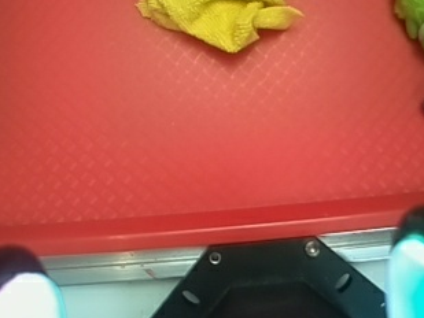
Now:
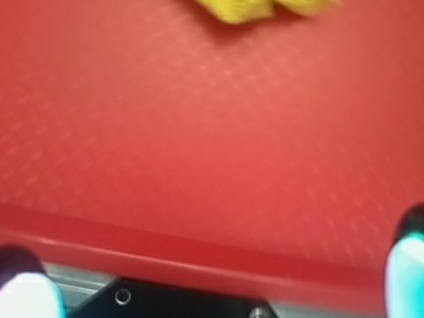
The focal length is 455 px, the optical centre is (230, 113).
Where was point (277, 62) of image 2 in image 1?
[274, 67]
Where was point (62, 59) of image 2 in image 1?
[125, 109]
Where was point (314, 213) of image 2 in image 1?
[332, 165]
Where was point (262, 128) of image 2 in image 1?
[277, 116]
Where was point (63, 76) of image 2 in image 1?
[130, 120]
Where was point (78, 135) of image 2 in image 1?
[152, 157]
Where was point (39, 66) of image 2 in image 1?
[111, 118]
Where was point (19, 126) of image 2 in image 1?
[110, 163]
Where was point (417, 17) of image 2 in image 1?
[366, 4]
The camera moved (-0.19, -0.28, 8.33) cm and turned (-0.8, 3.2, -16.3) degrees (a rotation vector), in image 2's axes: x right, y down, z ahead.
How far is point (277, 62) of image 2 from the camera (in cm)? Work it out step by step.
Match in image 1: (274, 67)
Lens distortion: small
Without the rotation = (274, 67) rotated by (0.8, -3.2, 16.3) degrees = (261, 71)
Shift in x = 261 - 277 = -16 px
Pixels from centre = 261 - 230 = 31 px
Depth = (focal length · move right - pixels from centre · move ahead) / shift = (455 · (-0.19) - 31 · 8.33) / (-16) = (-86.45 - 258.23) / (-16) = -344.68 / (-16) = 21.5 cm
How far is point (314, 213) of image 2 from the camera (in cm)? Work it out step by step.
Match in image 1: (332, 165)
Lens distortion: small
Without the rotation = (332, 165) rotated by (0.8, -3.2, 16.3) degrees = (288, 181)
Shift in y = 181 - 213 = -32 px
Pixels from centre = 181 - 113 = 68 px
Depth = (focal length · move down - pixels from centre · move ahead) / shift = (455 · (-0.28) - 68 · 8.33) / (-32) = (-127.4 - 566.44) / (-32) = -693.84 / (-32) = 21.7 cm
